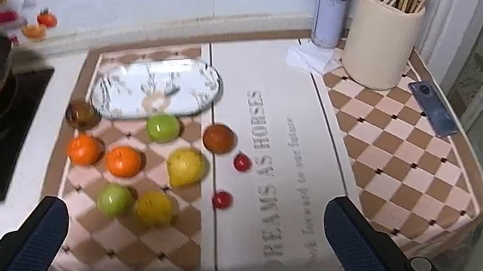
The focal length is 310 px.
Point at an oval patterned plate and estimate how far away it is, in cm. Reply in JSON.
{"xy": [198, 91], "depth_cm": 65.2}
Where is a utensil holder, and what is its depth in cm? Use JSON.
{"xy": [383, 44], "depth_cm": 52.3}
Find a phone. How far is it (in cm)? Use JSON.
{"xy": [433, 109], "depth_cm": 54.1}
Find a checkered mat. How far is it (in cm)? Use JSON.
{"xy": [138, 246], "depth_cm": 45.6}
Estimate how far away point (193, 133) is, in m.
0.593
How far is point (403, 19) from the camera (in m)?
0.463
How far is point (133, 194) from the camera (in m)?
0.519
